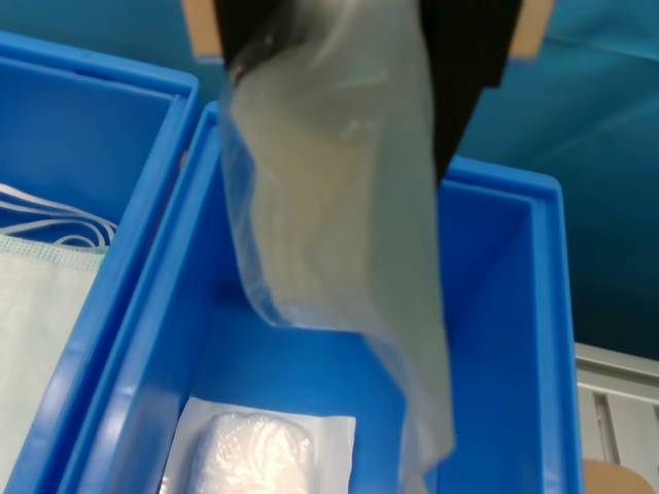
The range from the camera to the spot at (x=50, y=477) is 18.9 centimetres.
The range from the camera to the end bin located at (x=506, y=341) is 27.1 centimetres.
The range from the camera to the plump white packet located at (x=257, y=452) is 27.7 centimetres.
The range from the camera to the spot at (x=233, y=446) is 27.7 centimetres.
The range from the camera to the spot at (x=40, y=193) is 35.2 centimetres.
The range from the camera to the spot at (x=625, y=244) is 49.2 centimetres.
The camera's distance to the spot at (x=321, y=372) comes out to 35.0 centimetres.
